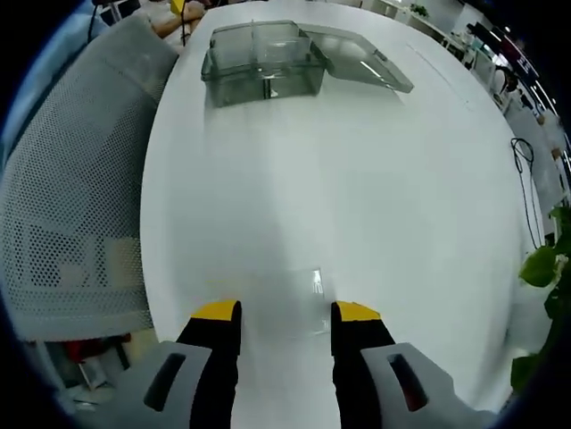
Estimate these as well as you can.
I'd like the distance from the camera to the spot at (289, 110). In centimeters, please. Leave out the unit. 16.2
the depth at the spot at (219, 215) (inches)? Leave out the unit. 5.3
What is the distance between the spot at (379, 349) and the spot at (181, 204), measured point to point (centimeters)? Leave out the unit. 16.0
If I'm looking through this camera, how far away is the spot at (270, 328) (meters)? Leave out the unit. 0.116
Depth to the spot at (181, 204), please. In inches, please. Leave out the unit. 5.4
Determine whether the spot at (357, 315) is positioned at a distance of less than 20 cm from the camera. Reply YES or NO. YES
